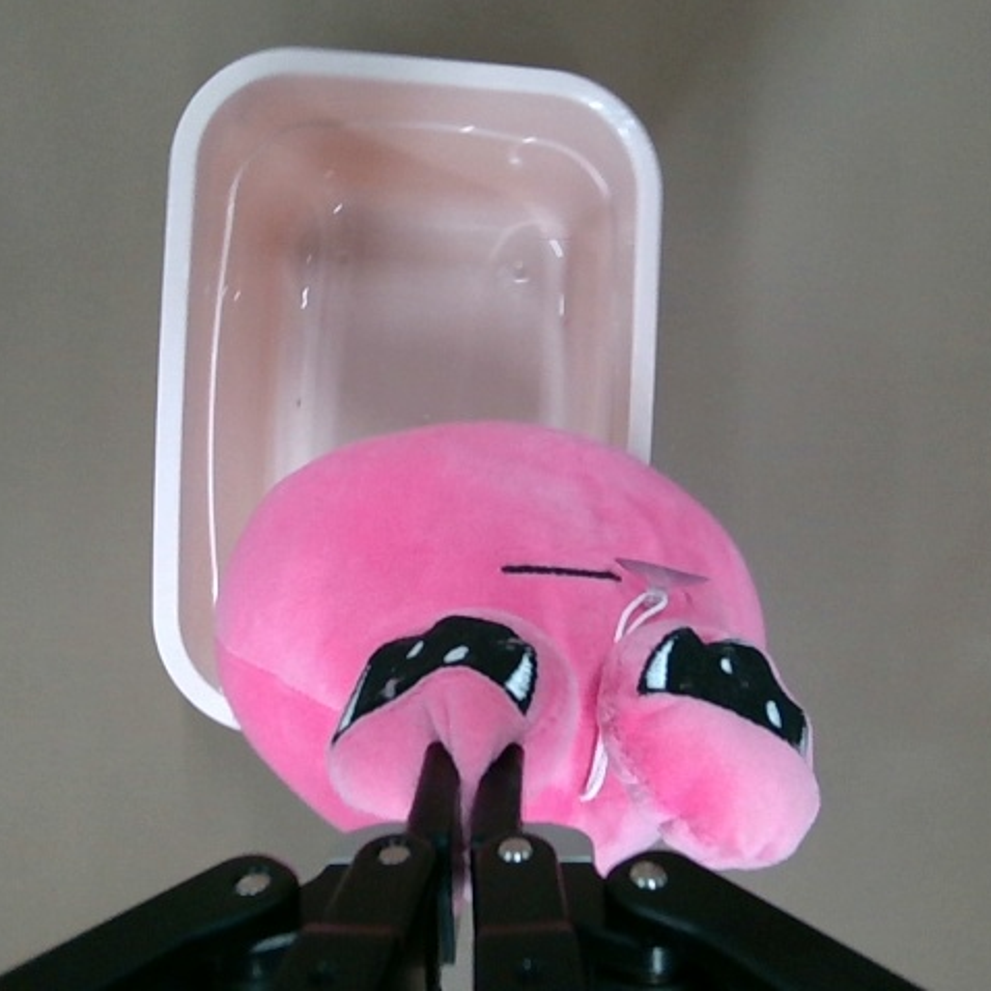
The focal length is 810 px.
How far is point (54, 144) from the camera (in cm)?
49.6
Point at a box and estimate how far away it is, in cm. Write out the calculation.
Location: (191, 409)
Edge pixels: (157, 385), (654, 404)
Apparent span = √((654 − 157)² + (404 − 385)²) = 497 px
Physical span ≈ 23.6 cm
Depth = focal length × physical span ÷ apparent span = 810 × 23.6 ÷ 497 = 38.5 cm
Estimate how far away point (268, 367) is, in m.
0.495
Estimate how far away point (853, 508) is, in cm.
54.3
